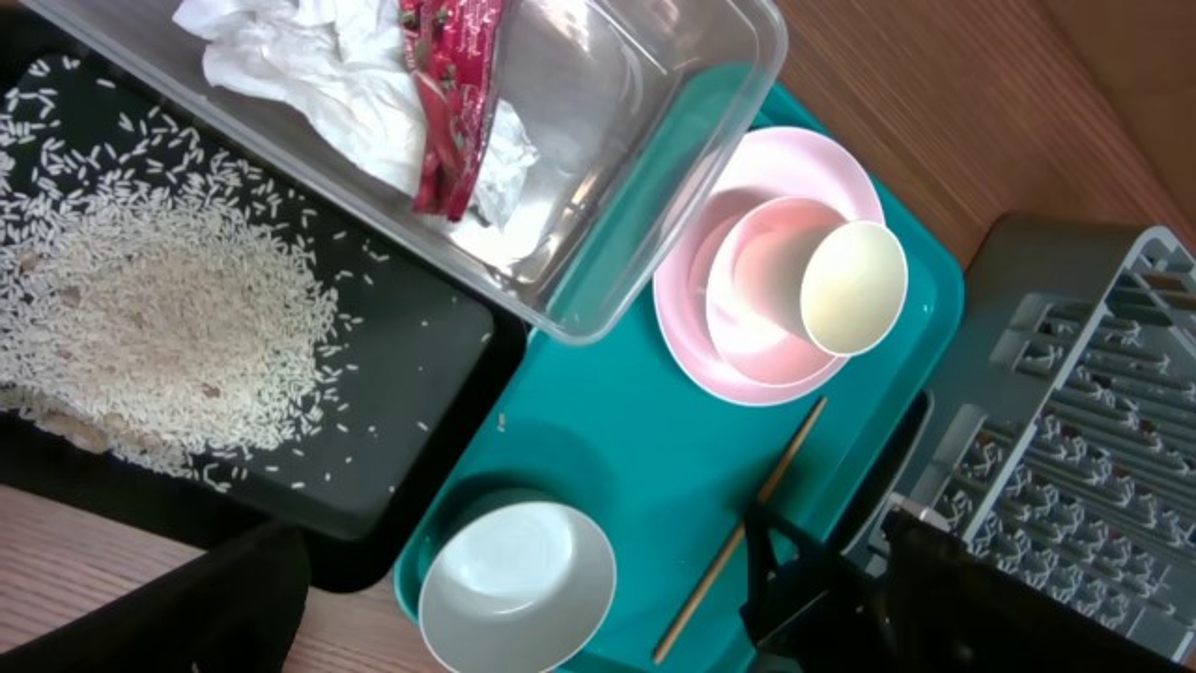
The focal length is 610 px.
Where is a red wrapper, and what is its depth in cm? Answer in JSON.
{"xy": [451, 27], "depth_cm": 28.1}
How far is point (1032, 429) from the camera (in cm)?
41.5
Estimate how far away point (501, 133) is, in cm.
31.5
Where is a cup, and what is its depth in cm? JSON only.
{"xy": [819, 277], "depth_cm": 33.5}
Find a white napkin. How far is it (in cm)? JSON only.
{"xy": [301, 53], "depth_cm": 27.5}
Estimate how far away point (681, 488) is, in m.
0.444
